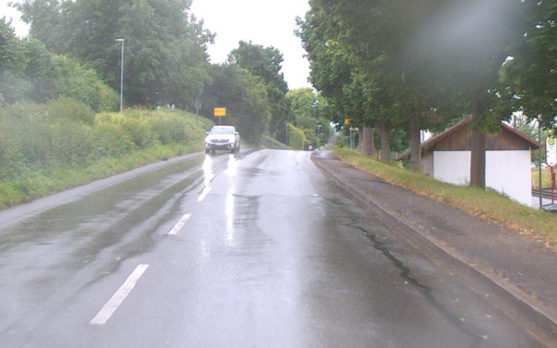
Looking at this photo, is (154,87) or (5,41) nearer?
(5,41)

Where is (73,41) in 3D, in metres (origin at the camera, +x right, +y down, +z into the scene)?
(-16.36, -10.08, 70.73)

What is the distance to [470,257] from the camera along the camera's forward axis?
10.6 metres

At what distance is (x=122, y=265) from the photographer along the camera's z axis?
9.86 metres

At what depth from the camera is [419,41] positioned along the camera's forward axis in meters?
27.8

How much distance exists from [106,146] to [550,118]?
55.3 feet

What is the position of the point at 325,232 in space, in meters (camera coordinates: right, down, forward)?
(0.71, 0.85, 13.63)

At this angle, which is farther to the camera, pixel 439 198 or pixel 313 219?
pixel 439 198

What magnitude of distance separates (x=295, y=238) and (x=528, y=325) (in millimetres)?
5749

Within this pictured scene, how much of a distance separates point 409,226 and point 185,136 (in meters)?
39.1

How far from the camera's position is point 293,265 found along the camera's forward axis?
10.2 metres

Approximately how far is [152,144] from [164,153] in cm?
133

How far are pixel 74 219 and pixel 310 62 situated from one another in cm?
2837

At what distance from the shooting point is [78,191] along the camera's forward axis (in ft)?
69.4

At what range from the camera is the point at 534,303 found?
776 centimetres

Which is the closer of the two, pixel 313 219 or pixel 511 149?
pixel 313 219

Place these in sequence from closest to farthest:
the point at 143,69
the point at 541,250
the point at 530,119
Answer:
the point at 541,250 → the point at 530,119 → the point at 143,69

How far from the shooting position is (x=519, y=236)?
12.3m

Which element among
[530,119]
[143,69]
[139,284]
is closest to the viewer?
[139,284]

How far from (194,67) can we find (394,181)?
167 ft

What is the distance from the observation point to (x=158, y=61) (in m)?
69.1

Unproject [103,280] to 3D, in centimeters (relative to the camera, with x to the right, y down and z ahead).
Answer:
(-175, 102, 898)

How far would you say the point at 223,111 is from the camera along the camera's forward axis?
239 feet
